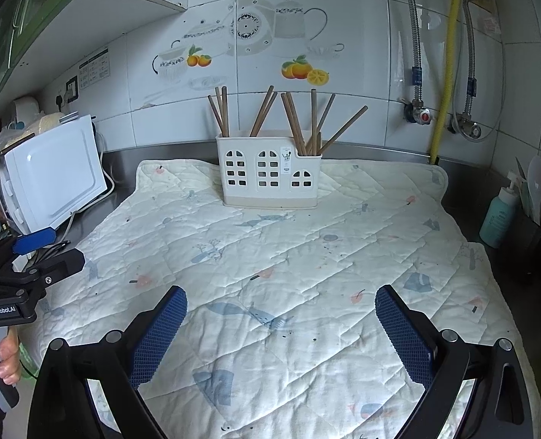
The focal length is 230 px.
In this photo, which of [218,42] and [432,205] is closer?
[218,42]

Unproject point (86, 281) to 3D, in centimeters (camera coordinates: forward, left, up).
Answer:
(28.1, 29.8, -9.8)

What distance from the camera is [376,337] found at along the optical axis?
0.686 ft

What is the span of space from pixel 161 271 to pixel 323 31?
0.54m

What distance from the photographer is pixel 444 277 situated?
0.867 feet

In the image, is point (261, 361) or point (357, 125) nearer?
point (261, 361)

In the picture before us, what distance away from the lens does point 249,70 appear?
0.44 metres

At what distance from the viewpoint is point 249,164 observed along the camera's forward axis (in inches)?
16.56

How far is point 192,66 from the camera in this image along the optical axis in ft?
1.46

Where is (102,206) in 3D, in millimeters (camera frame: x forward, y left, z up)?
(544, 479, 38)

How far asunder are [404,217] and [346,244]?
6.60 inches

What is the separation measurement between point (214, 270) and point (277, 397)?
0.19m

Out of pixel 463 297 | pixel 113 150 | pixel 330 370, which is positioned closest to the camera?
pixel 330 370

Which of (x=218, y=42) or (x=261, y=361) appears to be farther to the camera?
(x=218, y=42)

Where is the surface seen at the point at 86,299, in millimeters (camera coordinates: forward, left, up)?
(251, 272, -116)

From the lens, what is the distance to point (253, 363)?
199 mm

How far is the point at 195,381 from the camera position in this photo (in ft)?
0.59

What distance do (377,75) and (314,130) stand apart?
19.5cm

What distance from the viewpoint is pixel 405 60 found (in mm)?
348

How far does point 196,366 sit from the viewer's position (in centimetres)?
19.3

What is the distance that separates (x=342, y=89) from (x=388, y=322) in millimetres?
472

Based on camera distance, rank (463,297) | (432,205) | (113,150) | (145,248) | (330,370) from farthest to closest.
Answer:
1. (113,150)
2. (432,205)
3. (145,248)
4. (463,297)
5. (330,370)

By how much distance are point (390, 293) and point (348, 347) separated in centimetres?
15.2
